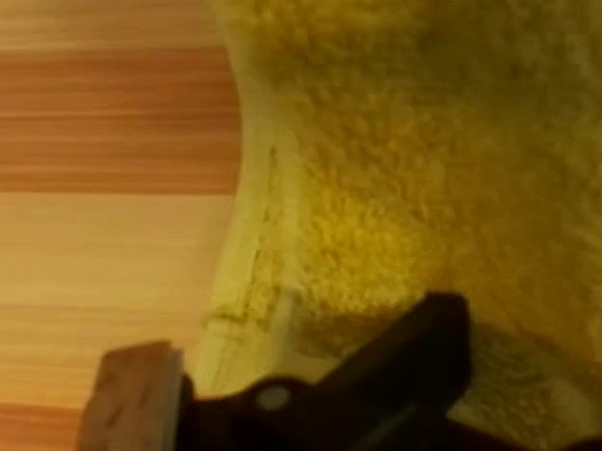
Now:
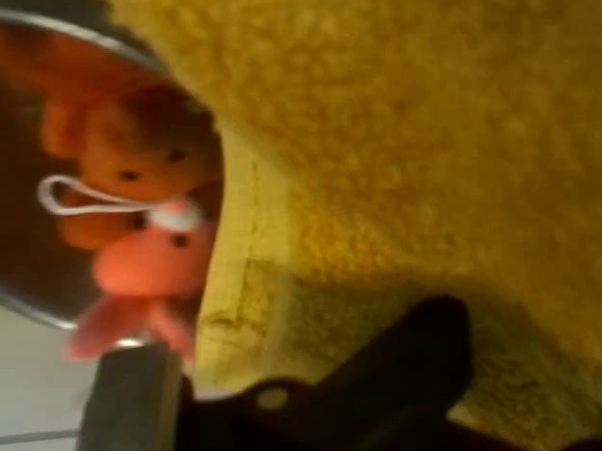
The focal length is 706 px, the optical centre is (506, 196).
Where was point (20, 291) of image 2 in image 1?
out of view
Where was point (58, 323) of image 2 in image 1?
out of view
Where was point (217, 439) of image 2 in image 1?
on the gripper
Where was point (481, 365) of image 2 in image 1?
moved
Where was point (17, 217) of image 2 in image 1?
out of view
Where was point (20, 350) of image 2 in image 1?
out of view
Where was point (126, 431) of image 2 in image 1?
on the gripper
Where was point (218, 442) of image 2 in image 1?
on the gripper
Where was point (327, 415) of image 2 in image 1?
on the gripper
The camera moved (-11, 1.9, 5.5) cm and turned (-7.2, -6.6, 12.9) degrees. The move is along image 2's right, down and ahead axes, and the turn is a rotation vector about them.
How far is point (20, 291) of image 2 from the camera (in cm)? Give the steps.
In image 1: out of view, so can't triangulate
Depth: about 22.6 cm
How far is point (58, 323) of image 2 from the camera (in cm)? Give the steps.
In image 1: out of view, so can't triangulate
Depth: about 22.8 cm
